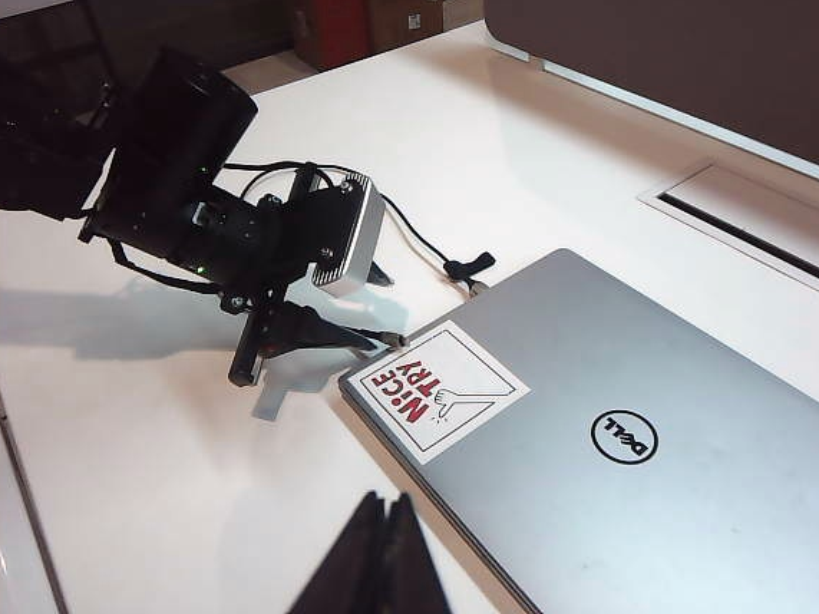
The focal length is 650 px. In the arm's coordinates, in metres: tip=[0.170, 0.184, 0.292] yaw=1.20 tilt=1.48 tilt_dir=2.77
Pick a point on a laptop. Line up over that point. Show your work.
Laptop: at (673, 456)
Spot straight below the gripper: below the image
Offset right in the image: about 0.138 m
Offset up in the image: about 0.196 m
Image right, in the arm's axes = (cos(yaw), sin(yaw)) = (cos(1.20), sin(1.20)) = (0.362, 0.932)
Image up, in the arm's axes = (-sin(yaw), cos(yaw)) = (-0.932, 0.362)
Move = offset right * image right + offset up * image up = 0.138 * (0.362, 0.932) + 0.196 * (-0.932, 0.362) = (-0.133, 0.200) m
Goal = tip + move = (0.170, 0.184) + (-0.133, 0.200) = (0.037, 0.384) m
Distance to move = sqrt((-0.133)^2 + 0.200^2) = 0.240 m
Already lined up (within 0.02 m)? 0.240 >= 0.02, so no
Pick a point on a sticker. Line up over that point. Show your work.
Sticker: at (436, 390)
Spot straight below the gripper: below the image
Offset right in the image: about -0.006 m
Offset up in the image: about 0.250 m
Image right, in the arm's axes = (cos(yaw), sin(yaw)) = (cos(1.20), sin(1.20)) = (0.362, 0.932)
Image up, in the arm's axes = (-sin(yaw), cos(yaw)) = (-0.932, 0.362)
Move = offset right * image right + offset up * image up = -0.006 * (0.362, 0.932) + 0.250 * (-0.932, 0.362) = (-0.235, 0.085) m
Goal = tip + move = (0.170, 0.184) + (-0.235, 0.085) = (-0.065, 0.269) m
Distance to move = sqrt((-0.235)^2 + 0.085^2) = 0.250 m
Already lined up (within 0.02 m)? 0.250 >= 0.02, so no
